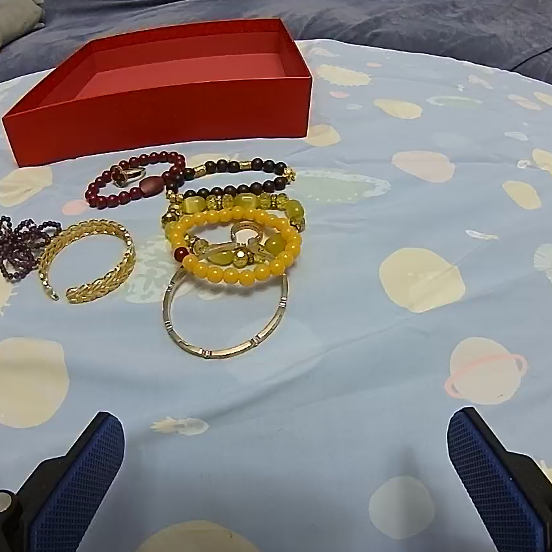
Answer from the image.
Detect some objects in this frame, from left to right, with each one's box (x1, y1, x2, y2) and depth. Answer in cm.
red box: [3, 19, 312, 167], 36.9 cm
gold braided cuff bracelet: [37, 219, 136, 303], 18.3 cm
red bead bracelet: [85, 152, 186, 209], 24.3 cm
yellow bead bracelet: [165, 206, 301, 286], 20.5 cm
black bead bracelet: [165, 158, 295, 198], 25.3 cm

